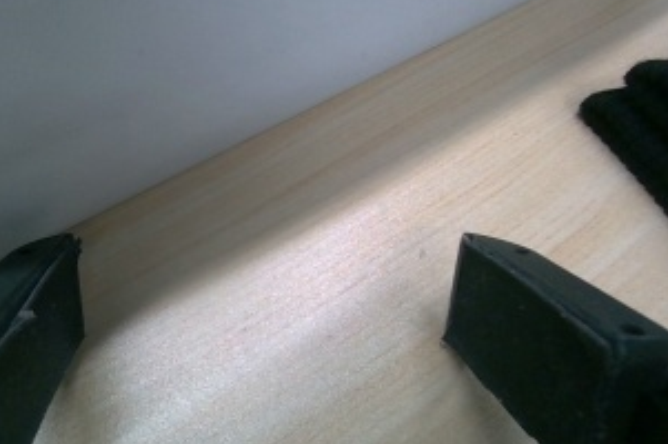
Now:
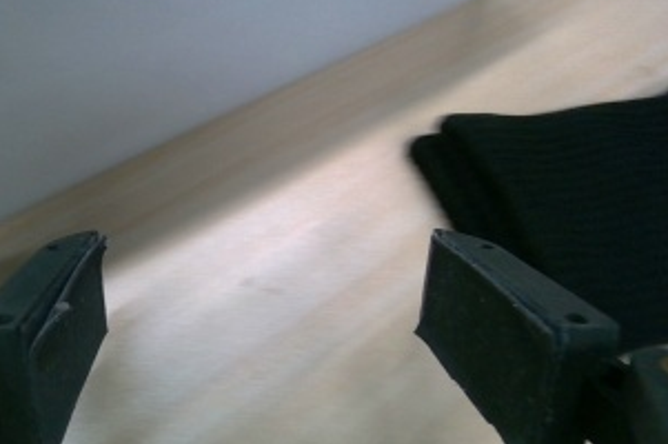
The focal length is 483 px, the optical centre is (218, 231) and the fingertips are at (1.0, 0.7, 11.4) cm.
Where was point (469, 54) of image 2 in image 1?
[634, 7]
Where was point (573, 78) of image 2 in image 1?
out of view
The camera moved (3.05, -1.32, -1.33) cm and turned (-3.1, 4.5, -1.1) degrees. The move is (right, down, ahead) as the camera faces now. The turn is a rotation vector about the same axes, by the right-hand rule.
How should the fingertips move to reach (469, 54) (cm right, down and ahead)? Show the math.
Match in image 1: (634, 7)
Lens distortion: small
Corrected for the turn = (634, 7) rotated by (3.1, -4.5, 1.1) degrees = (586, -3)
Parallax in x = 586 − 469 = 117 px
Pixels from centre = 586 − 218 = 368 px
Depth = (focal length × move right − pixels from centre × move ahead) / parallax = (483 × 3.05 − 368 × (-1.33)) / 117 = (1473.15 − (-489.44)) / 117 = 1962.59 / 117 = 16.8 cm
Right of the camera = (x − centre x) × depth / focal length = (469 − 218) × 16.8 / 483 = 8.7 cm
Down from the camera = (y − centre y) × depth / focal length = (54 − 231) × 16.8 / 483 = -6.2 cm
From the fingertips = (right, down, depth) − fingertips = (8.7, -6.2, 16.8) − (1.0, 0.7, 11.4) = (7.7, -6.9, 5.4) cm
Is that point where the fingertips would close? no
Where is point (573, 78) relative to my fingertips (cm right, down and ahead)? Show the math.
Match in image 1: out of view, so can't triangulate
Depth by eye ≈ 17.2 cm
Right of the camera ≈ 12.8 cm
Down from the camera ≈ -5.5 cm
From the fingertips = (right, down, depth) − fingertips = (12.8, -5.5, 17.2) − (1.0, 0.7, 11.4) = (11.8, -6.2, 5.8) cm
Is that point where the fingertips would close? no
